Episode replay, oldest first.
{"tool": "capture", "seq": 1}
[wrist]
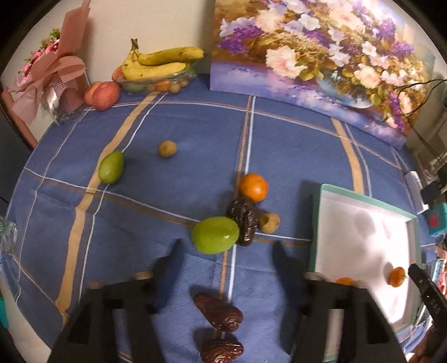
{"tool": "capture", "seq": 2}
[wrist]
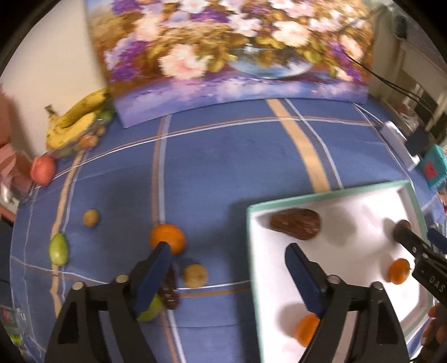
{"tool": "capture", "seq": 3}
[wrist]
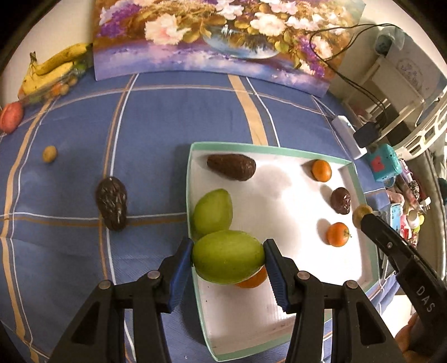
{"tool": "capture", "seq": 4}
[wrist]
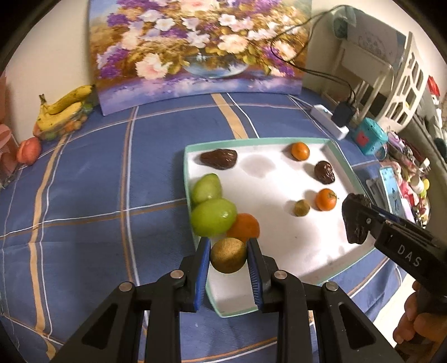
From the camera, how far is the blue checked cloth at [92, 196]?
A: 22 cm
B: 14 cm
A

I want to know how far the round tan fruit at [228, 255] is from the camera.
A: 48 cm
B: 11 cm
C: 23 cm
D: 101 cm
B

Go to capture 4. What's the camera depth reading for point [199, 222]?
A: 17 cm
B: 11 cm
A

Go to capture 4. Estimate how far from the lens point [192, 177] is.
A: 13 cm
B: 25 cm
B

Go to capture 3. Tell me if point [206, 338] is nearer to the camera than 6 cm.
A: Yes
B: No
B

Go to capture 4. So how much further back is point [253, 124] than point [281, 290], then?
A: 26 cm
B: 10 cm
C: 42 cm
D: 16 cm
A

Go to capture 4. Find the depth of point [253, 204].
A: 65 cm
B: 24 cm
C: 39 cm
B

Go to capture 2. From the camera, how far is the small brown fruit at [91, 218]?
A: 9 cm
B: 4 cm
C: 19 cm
C

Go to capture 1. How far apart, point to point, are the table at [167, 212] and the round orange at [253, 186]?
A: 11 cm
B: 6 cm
A

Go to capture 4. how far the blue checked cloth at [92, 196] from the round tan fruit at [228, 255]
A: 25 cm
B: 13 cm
A

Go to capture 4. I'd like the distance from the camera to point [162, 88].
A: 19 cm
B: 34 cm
B

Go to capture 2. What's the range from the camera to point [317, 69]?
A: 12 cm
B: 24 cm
B

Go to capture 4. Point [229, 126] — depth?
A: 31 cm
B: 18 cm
A

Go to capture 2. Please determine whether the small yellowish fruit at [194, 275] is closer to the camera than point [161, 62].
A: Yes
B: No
A

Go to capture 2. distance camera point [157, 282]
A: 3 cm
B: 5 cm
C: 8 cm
C

